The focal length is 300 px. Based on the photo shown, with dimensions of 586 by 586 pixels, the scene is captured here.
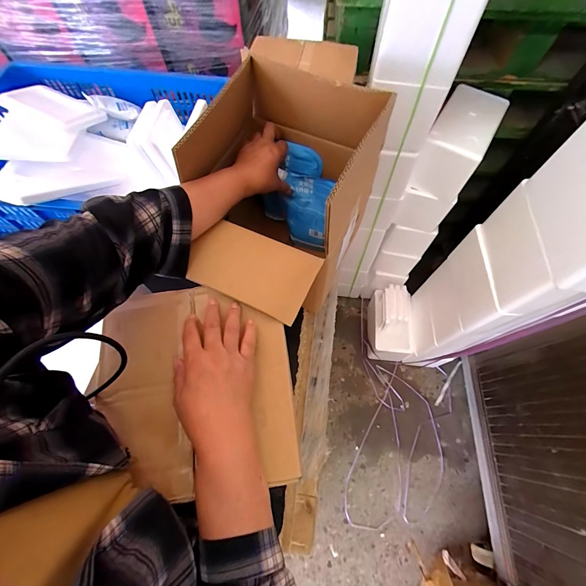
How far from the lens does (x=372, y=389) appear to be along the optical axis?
54.03 inches

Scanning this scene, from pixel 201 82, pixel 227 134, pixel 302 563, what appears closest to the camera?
pixel 227 134

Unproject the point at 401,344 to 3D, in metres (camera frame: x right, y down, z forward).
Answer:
(0.454, 0.212, 1.252)

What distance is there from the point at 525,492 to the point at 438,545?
476 millimetres

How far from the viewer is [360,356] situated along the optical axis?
1433mm

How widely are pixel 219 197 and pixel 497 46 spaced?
919 millimetres

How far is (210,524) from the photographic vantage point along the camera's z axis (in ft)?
0.949

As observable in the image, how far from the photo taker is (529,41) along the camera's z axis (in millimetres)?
745

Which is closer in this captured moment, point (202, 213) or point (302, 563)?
point (202, 213)

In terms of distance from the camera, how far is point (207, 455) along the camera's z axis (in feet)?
0.995

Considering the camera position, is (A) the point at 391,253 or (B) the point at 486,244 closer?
(B) the point at 486,244

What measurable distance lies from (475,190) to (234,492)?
133.9 cm

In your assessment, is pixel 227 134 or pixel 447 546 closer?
pixel 227 134

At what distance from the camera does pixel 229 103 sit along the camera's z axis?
0.471 m

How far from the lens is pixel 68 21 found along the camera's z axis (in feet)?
2.905

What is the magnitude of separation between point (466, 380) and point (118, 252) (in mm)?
1292

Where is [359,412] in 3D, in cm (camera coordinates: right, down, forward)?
(29.4, 52.6, 133.0)

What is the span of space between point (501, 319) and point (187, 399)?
82.7 centimetres

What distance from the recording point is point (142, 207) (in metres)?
0.380

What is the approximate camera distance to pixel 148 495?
0.290 meters

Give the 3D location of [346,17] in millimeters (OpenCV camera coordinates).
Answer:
(130, -666, 717)

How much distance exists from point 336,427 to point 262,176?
1.149 metres

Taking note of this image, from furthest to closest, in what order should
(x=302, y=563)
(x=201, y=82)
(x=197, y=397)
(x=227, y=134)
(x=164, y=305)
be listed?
1. (x=302, y=563)
2. (x=201, y=82)
3. (x=227, y=134)
4. (x=164, y=305)
5. (x=197, y=397)
